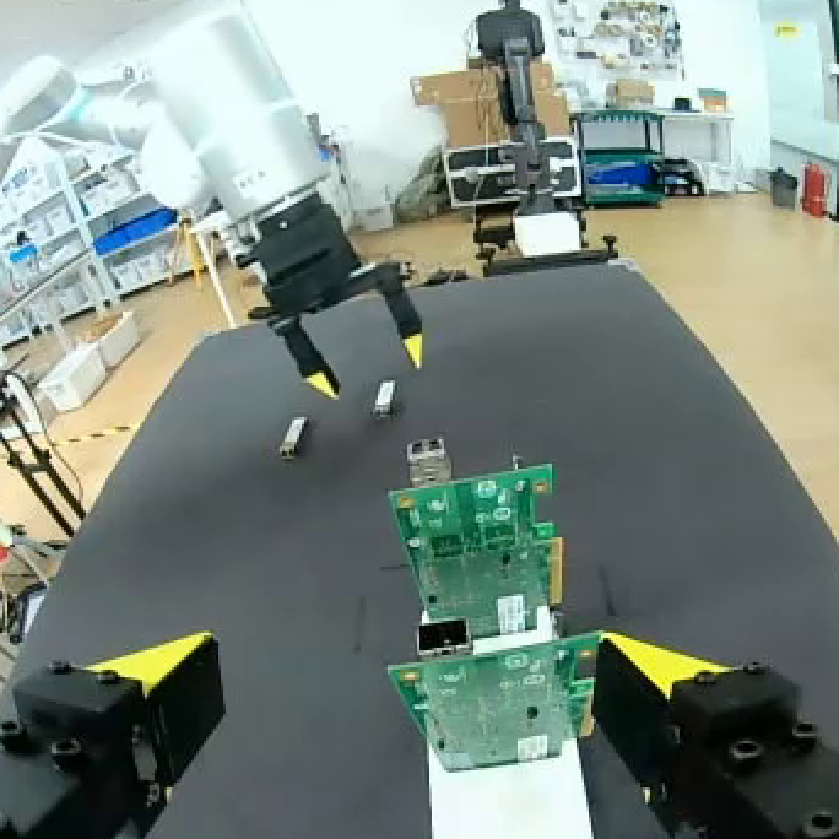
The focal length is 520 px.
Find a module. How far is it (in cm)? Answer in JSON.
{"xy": [477, 550], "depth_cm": 22.4}
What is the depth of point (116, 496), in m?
0.49
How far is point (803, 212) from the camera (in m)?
2.93
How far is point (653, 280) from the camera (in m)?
2.26
